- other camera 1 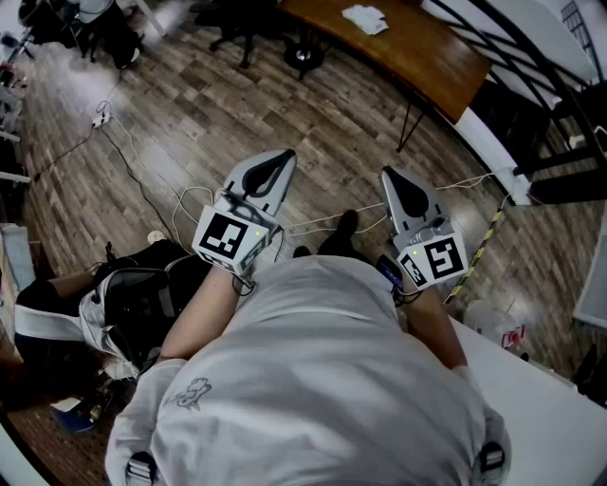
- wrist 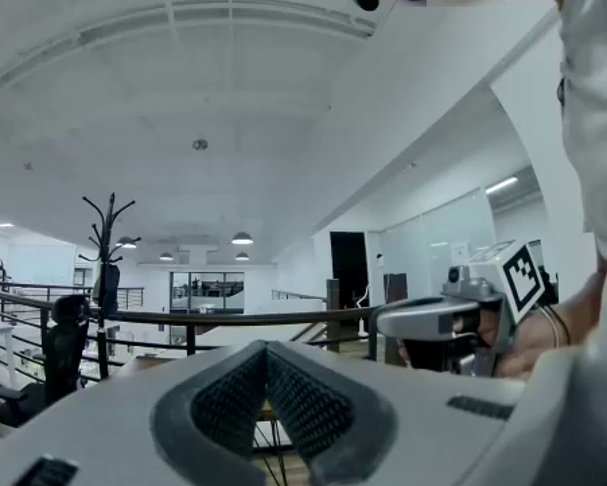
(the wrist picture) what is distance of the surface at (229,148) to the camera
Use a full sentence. From the look of it, the surface at (229,148) is 3.18 m from the camera.
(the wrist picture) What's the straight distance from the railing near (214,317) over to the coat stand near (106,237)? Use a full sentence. The vector from the railing near (214,317) to the coat stand near (106,237) has a length of 0.86 m.
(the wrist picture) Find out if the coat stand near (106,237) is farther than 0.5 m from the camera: Yes.
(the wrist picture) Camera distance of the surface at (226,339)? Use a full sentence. The distance from the camera to the surface at (226,339) is 2.51 m.
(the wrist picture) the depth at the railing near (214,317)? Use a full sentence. The estimated depth of the railing near (214,317) from the camera is 1.25 m.
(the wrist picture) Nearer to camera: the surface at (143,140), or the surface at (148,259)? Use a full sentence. Weighing the surface at (143,140) against the surface at (148,259) for camera distance, the nearer is the surface at (143,140).
